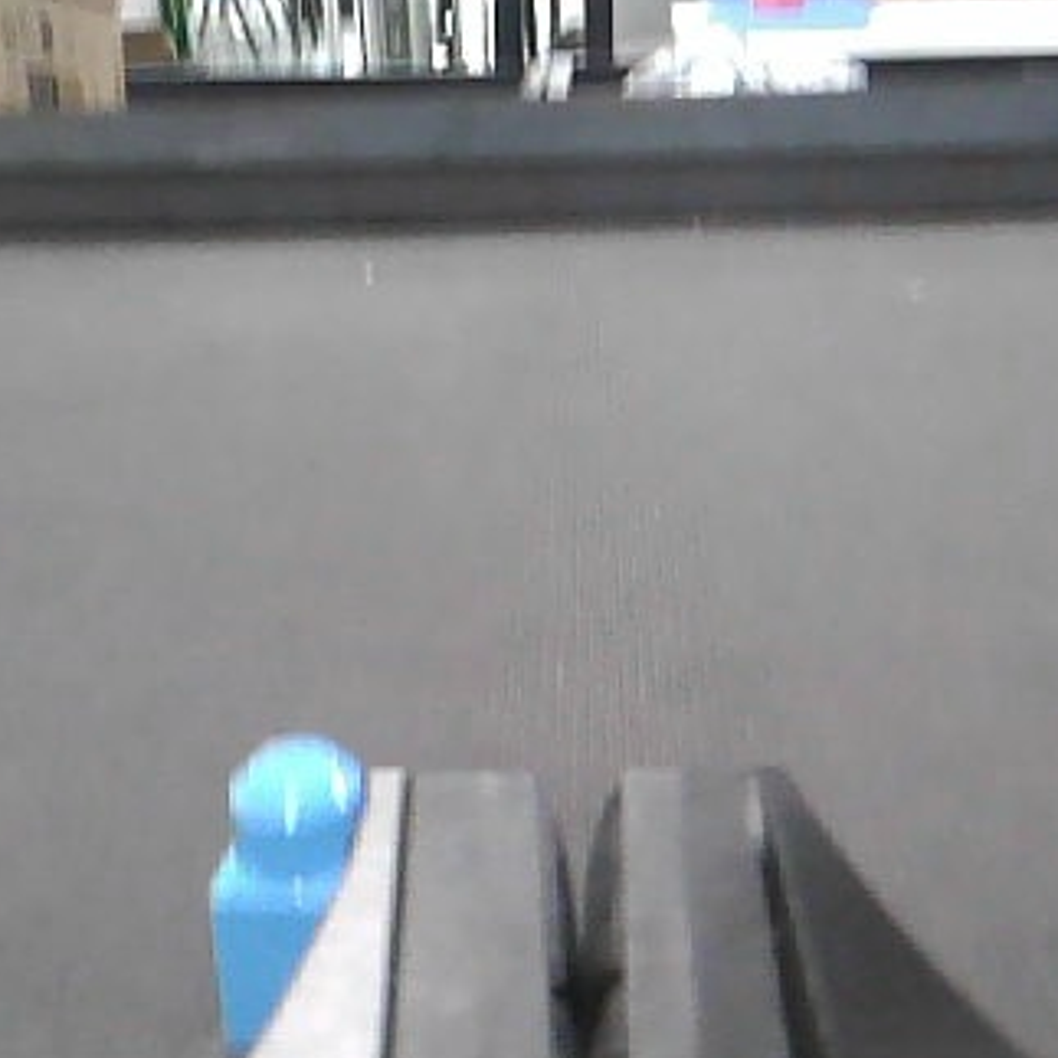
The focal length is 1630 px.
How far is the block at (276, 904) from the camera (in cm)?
32.5
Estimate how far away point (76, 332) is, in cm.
83.8
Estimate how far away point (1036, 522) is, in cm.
57.3
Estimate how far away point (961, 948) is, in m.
0.360
